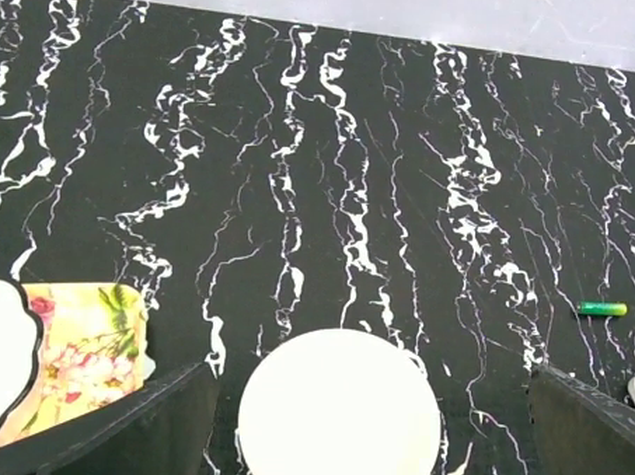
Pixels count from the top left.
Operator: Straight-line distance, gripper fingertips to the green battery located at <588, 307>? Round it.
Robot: The green battery located at <588, 307> is located 35 centimetres from the end effector's fingertips.
